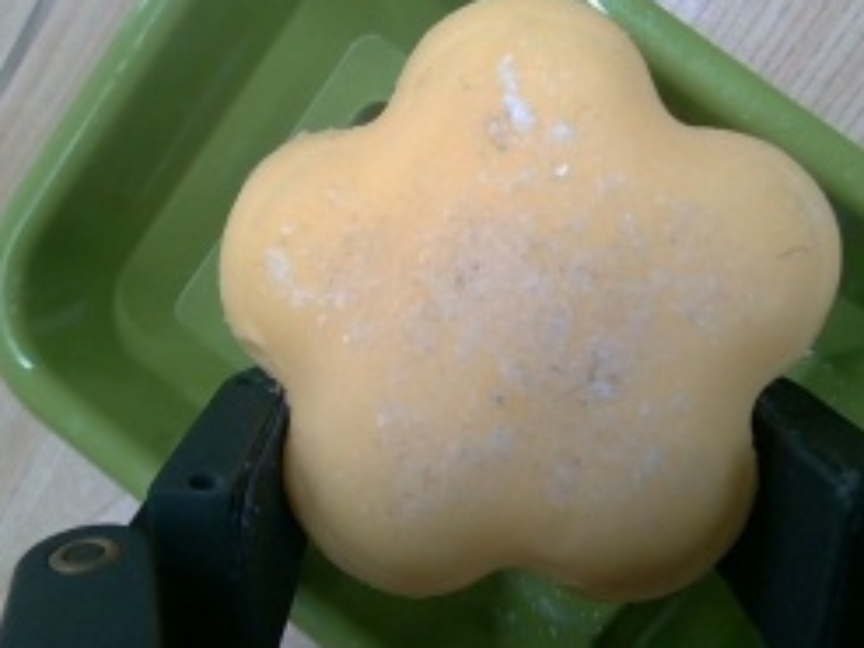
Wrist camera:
Please tell me the depth of the green tray as seen from the camera.
10.8 cm.

The orange flower-shaped soap width?
6.3 cm.

